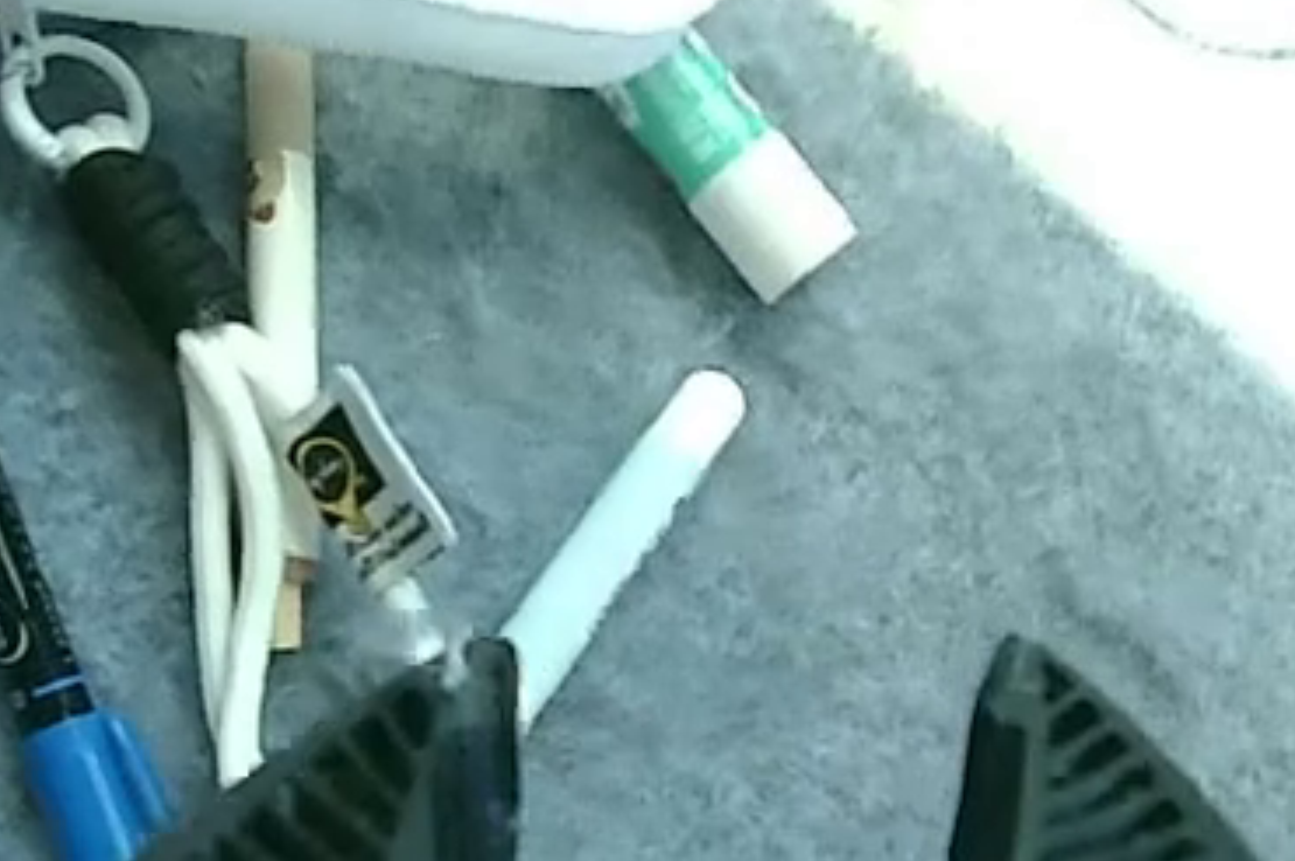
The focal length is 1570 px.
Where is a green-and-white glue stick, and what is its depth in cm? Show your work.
Position in the image: (761, 201)
Endpoints: (687, 197), (771, 129)
Size in pixels = √((771 - 687)² + (197 - 129)²) = 108 px
Actual size ≈ 1.7 cm
Distance from the camera = focal length × actual size / size in pixels = 1570 × 1.7 / 108 = 24.7 cm
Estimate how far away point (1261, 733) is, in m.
0.277
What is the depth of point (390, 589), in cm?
24.6
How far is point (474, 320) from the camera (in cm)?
25.8
